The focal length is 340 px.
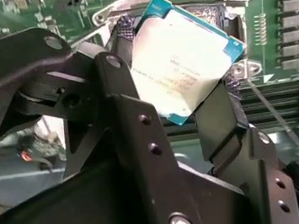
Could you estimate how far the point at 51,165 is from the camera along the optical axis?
0.908ft

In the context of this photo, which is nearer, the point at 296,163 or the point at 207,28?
the point at 296,163

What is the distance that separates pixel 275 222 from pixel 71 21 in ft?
0.572

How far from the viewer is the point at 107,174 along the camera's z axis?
0.245ft

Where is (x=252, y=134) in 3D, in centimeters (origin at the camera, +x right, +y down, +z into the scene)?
(3.7, 0.8, 12.0)

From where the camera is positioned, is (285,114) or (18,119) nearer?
(18,119)

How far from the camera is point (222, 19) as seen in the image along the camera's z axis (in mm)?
203

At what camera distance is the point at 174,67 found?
0.145m

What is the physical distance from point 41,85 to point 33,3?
0.127 metres

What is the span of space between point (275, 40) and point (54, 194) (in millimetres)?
191

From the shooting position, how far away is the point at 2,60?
0.084m

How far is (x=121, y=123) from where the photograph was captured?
0.082 meters

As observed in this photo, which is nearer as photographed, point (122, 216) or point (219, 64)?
point (122, 216)

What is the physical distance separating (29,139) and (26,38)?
7.41 inches

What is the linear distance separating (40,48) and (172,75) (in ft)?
0.220

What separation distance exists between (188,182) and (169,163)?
0.039 feet

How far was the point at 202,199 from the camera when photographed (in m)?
0.083

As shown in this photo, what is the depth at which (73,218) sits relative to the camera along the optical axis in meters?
0.062

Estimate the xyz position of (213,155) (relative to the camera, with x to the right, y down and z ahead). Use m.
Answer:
(0.025, 0.017, 0.135)

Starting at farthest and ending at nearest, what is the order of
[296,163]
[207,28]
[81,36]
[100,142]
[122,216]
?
1. [81,36]
2. [207,28]
3. [296,163]
4. [100,142]
5. [122,216]

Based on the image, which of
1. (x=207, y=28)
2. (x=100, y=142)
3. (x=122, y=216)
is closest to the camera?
(x=122, y=216)

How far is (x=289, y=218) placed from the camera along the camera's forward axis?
0.271ft

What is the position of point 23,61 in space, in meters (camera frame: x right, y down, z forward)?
(-0.033, -0.014, 0.088)
